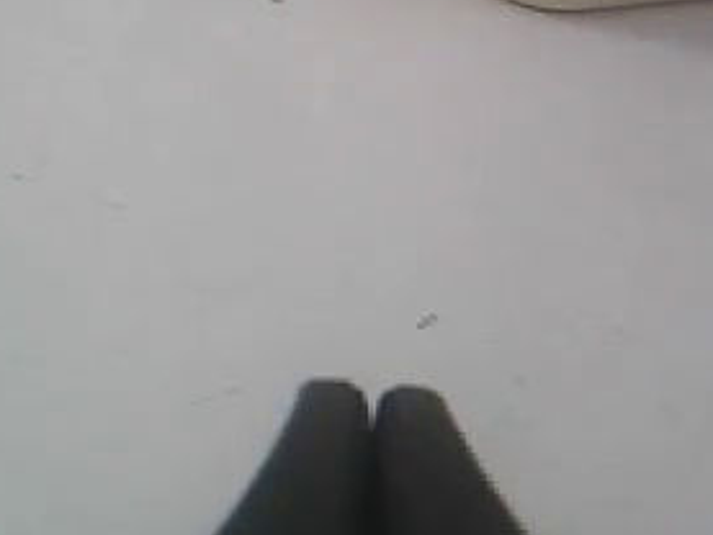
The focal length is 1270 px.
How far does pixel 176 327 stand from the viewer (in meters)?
0.364

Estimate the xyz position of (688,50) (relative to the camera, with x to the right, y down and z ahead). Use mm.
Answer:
(134, -88, 504)

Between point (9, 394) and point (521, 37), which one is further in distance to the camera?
point (521, 37)

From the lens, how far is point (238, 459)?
332mm

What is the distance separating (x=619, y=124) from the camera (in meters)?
0.456

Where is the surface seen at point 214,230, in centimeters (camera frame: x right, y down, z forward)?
(-4.4, -1.2, 39.6)

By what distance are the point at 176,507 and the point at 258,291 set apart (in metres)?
0.078

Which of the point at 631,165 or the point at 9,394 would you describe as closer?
the point at 9,394

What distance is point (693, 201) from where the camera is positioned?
42.8cm

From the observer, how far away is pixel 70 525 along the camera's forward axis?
313 mm

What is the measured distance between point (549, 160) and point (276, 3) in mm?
136

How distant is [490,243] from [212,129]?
10.5 cm

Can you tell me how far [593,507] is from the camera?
0.332m

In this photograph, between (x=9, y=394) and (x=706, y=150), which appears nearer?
(x=9, y=394)

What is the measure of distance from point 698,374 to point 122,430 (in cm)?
16.3

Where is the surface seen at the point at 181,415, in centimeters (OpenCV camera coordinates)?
(-4.6, 3.8, 34.1)

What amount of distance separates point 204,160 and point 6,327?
9.2 centimetres

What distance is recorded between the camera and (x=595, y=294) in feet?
1.283

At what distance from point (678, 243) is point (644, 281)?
2.4 cm

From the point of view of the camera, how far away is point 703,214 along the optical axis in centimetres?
42.4

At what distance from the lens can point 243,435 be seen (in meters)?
0.338
